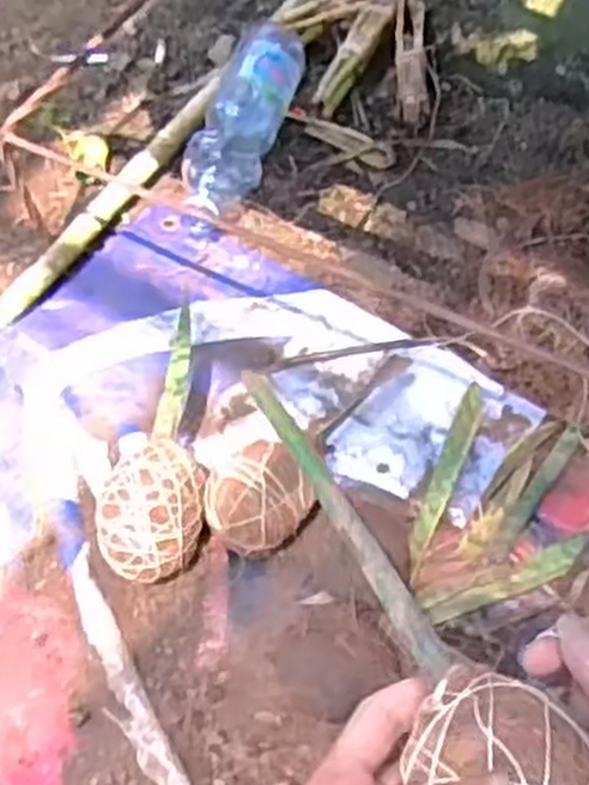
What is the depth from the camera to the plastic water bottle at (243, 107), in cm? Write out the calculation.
Opposite edges: (280, 24), (204, 209)
True span across the view ≈ 18.7 cm
Apparent span = √((280 − 204)² + (209 − 24)²) = 200 px
Focal length ≈ 950 px
Depth = focal length × true span / apparent span = 950 × 18.7 / 200 = 88.8 cm
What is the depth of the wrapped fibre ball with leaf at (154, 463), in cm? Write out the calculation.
Opposite edges: (183, 305), (181, 571)
True span across the view ≈ 19.4 cm
Apparent span = √((183 − 181)² + (571 − 305)²) = 266 px
Depth = focal length × true span / apparent span = 950 × 19.4 / 266 = 69.3 cm
